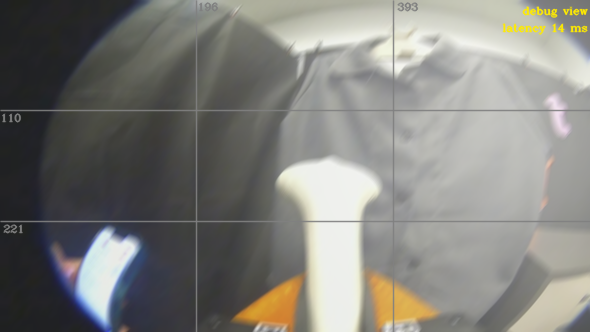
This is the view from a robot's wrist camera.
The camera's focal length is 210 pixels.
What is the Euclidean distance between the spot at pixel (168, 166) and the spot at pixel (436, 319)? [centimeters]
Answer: 71.7
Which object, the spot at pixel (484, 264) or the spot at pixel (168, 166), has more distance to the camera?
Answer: spot at pixel (168, 166)
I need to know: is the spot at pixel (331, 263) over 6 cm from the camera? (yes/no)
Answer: Yes
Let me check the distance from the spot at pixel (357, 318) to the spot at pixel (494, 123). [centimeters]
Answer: 33.0
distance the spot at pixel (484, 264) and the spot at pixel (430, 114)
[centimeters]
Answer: 26.7
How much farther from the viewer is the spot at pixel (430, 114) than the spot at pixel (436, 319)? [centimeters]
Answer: 19.7
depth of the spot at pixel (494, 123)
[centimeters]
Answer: 18.9
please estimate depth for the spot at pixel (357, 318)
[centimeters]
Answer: 7.5
